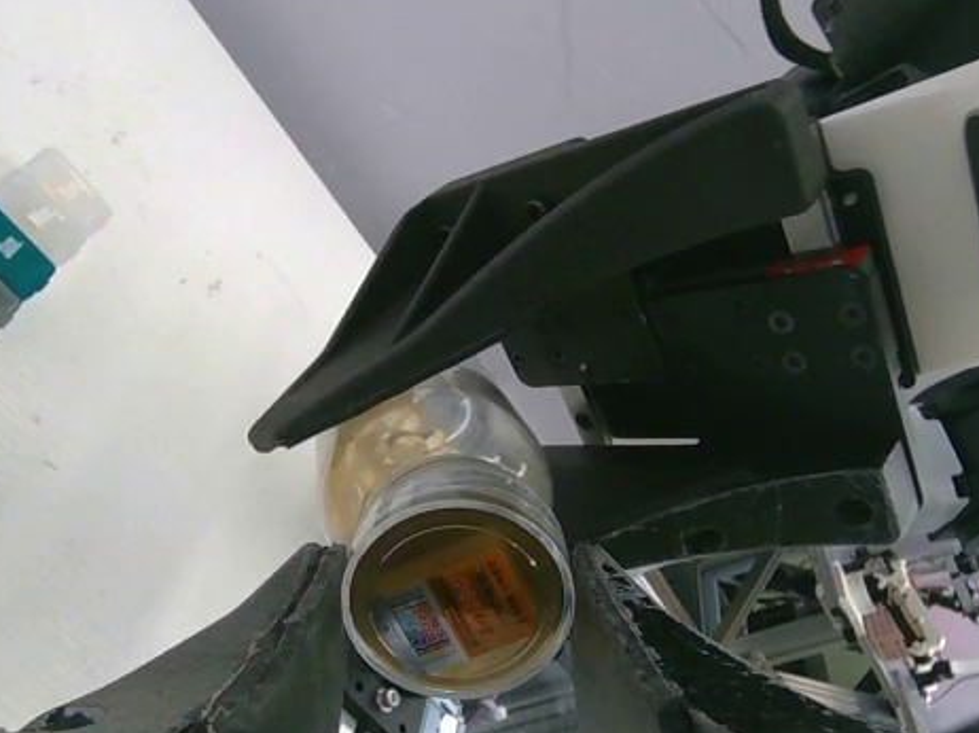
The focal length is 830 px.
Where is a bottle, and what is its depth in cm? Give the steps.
Position in the image: (439, 494)
Edges: (347, 560), (552, 514)
Size in pixels = √((552 - 347)² + (560 - 514)²) = 210 px
True size ≈ 3.5 cm
Distance = focal length · true size / size in pixels = 830 · 3.5 / 210 = 13.8 cm
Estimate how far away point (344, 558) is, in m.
0.138
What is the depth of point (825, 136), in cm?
16.1
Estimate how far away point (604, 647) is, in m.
0.095
